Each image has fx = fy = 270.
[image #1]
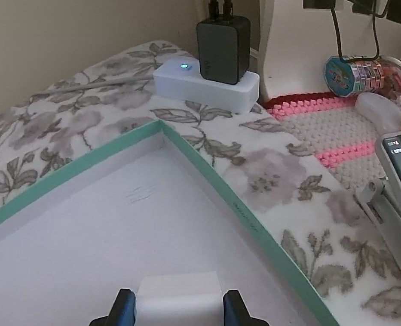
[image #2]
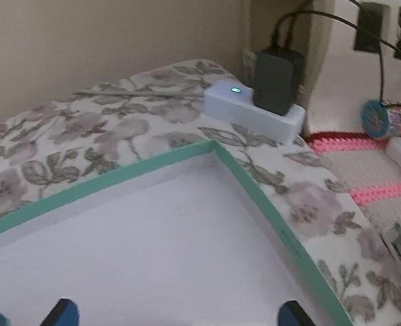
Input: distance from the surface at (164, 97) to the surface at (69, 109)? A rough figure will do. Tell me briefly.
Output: Close to 6 inches.
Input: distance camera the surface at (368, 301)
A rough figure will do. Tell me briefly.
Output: I'd estimate 6 inches.
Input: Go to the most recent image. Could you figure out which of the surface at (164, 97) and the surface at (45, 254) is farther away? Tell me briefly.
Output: The surface at (164, 97) is deeper.
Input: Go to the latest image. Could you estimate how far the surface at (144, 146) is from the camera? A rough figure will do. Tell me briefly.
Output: Somewhere near 11 inches.
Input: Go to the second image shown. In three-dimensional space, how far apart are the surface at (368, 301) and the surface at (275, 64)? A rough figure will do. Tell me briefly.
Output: Roughly 9 inches in a straight line.
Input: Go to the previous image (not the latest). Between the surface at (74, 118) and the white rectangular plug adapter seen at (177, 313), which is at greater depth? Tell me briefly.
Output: It would be the surface at (74, 118).
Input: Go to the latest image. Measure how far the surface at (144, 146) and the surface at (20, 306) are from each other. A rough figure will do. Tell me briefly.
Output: Approximately 8 inches.
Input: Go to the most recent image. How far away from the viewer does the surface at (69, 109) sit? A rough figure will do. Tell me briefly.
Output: The camera is 14 inches from the surface at (69, 109).
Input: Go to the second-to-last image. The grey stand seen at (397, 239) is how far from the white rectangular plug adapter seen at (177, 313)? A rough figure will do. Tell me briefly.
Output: That's roughly 7 inches.
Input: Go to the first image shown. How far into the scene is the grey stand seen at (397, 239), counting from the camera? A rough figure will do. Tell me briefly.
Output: Estimated at 7 inches.
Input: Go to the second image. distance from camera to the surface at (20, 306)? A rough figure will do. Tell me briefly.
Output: Its depth is about 6 inches.
